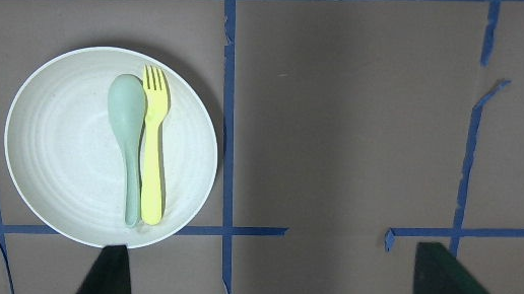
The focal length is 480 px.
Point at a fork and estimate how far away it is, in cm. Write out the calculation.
Position in the image: (154, 86)
Edges: (153, 224), (155, 67)
Apparent size = sqrt((155 - 153)^2 + (224 - 67)^2) = 157 px
Physical size: about 15.7 cm
Depth = focal length * physical size / apparent size = 480 * 15.7 / 157 = 48.0 cm
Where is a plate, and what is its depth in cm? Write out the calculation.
Position in the image: (62, 152)
Edges: (5, 147), (216, 147)
Apparent size = 216 - 5 = 211 px
Physical size: about 20.0 cm
Depth = focal length * physical size / apparent size = 480 * 20.0 / 211 = 45.5 cm
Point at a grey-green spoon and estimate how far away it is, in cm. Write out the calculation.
Position in the image: (125, 101)
Edges: (126, 74), (126, 225)
Apparent size = 225 - 74 = 151 px
Physical size: about 15.1 cm
Depth = focal length * physical size / apparent size = 480 * 15.1 / 151 = 48.0 cm
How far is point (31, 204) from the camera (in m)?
0.462
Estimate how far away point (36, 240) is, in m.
0.505
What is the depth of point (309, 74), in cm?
44.9
